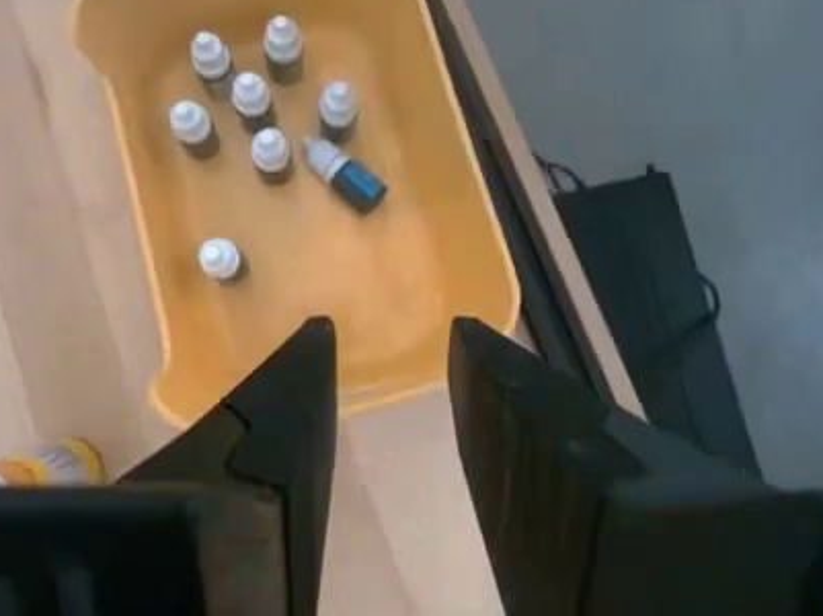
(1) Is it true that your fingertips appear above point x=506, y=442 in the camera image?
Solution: Yes.
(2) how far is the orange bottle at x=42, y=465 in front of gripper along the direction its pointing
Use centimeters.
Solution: About 12.1 cm along the axis.
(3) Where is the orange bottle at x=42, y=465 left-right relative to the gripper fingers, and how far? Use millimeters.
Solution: For the orange bottle at x=42, y=465: 121 mm left.
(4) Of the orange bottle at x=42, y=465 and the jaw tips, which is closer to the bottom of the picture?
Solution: The orange bottle at x=42, y=465 is closer to the bottom edge than the jaw tips.
